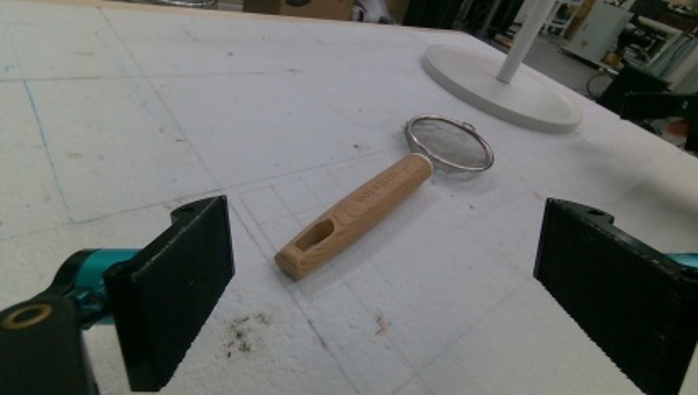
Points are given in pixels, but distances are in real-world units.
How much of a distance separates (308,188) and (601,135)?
43.9cm

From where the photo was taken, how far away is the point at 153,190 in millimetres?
178

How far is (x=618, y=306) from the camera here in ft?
0.232

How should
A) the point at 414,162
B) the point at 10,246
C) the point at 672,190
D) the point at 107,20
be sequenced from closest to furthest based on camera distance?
the point at 10,246
the point at 414,162
the point at 107,20
the point at 672,190

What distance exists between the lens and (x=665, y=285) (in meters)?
0.060

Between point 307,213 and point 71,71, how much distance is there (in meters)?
0.192

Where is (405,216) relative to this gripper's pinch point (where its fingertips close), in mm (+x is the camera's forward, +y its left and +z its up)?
(106, -25, -4)

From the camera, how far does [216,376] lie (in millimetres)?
122

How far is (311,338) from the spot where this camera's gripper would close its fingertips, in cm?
6.1

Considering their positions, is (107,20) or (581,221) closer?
(581,221)

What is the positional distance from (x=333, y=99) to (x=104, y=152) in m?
0.185

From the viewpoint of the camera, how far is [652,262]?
0.063m

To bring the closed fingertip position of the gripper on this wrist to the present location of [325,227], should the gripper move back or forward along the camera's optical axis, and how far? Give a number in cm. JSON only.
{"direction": "forward", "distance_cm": 6.1}

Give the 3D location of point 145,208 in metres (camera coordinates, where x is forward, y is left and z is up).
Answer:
(0.168, 0.096, -0.005)

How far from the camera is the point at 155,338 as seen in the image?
59mm

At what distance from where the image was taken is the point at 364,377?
0.136 meters

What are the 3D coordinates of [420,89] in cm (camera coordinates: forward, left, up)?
(39.9, -8.0, 12.1)

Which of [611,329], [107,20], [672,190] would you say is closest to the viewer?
[611,329]

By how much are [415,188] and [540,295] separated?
93 millimetres

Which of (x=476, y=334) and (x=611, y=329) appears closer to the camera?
(x=611, y=329)

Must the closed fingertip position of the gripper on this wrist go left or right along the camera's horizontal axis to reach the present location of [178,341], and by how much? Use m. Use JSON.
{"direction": "left", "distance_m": 0.041}

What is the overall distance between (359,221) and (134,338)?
132 millimetres

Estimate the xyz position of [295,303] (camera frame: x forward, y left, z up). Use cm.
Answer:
(15.2, 2.3, -4.5)

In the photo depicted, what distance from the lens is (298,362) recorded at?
13.3 centimetres

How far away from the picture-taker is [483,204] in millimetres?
254

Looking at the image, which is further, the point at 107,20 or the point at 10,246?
the point at 107,20

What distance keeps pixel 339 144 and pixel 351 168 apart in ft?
0.095
